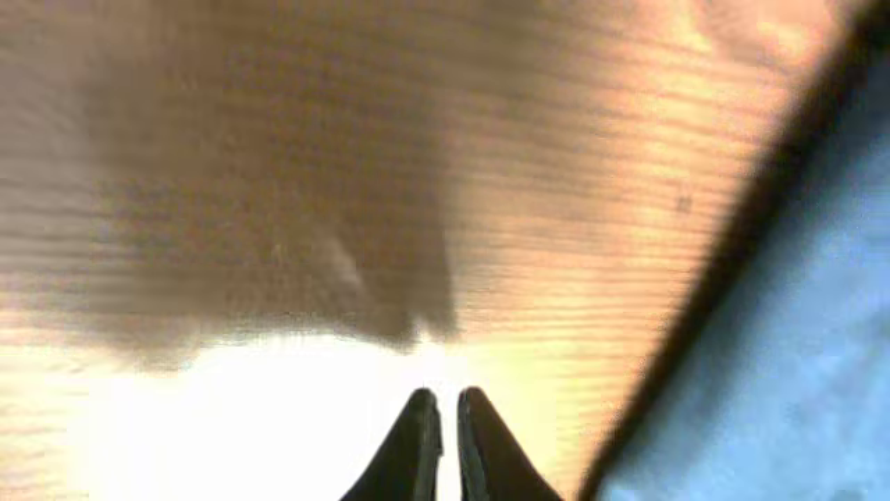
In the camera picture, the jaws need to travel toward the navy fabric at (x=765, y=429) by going down.
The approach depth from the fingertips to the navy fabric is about 43 millimetres.
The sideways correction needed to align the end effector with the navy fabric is 112 millimetres to the right.
